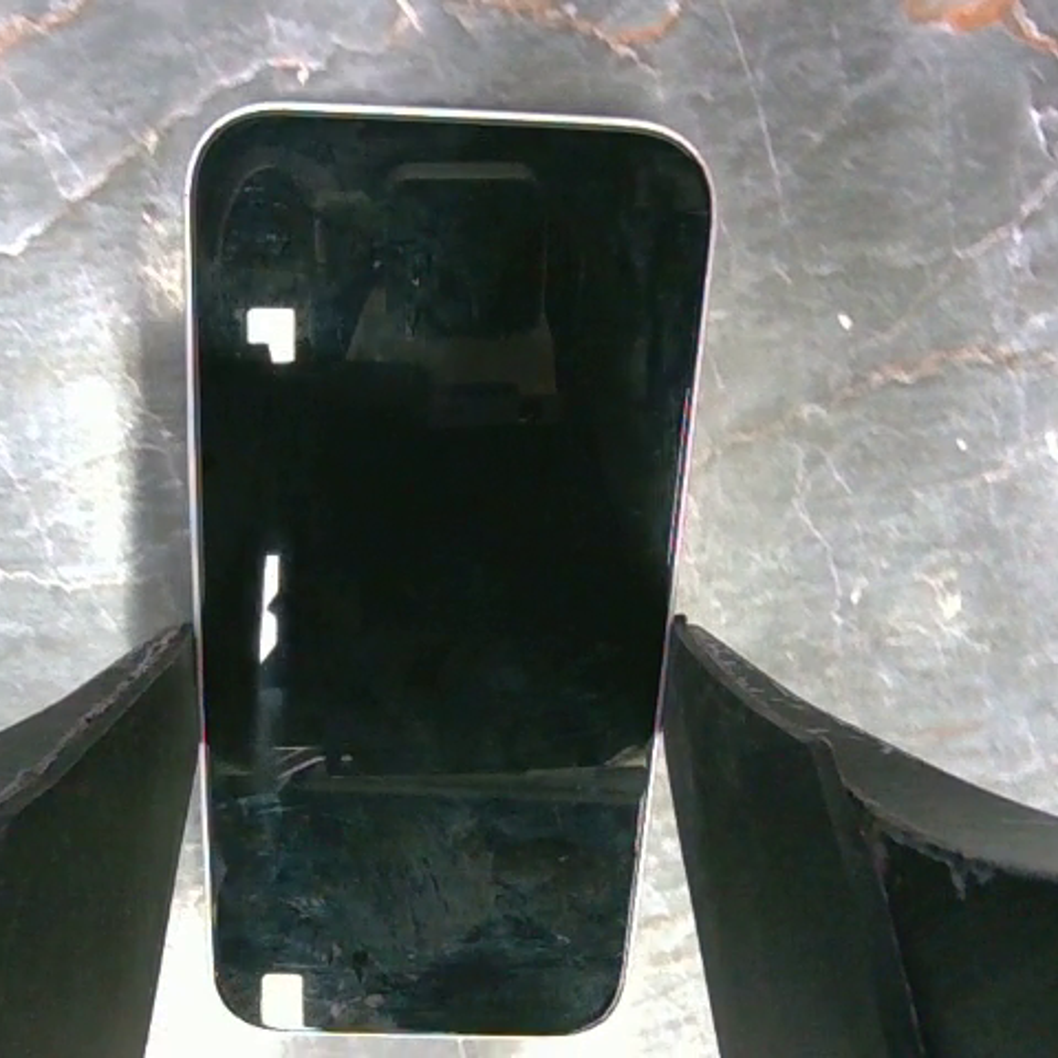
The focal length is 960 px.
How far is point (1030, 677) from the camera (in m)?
0.17
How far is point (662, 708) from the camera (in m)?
0.15
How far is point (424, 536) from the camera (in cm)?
13.9
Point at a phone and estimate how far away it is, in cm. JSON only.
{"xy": [448, 258], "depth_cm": 12.9}
